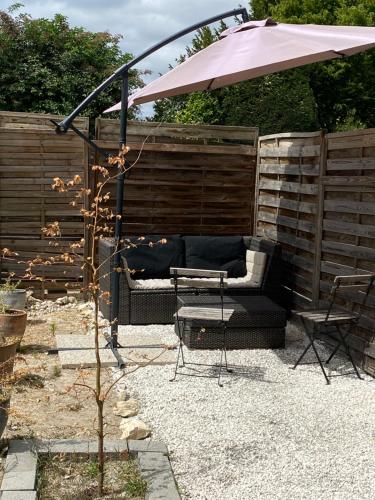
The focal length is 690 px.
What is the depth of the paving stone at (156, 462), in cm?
398.1
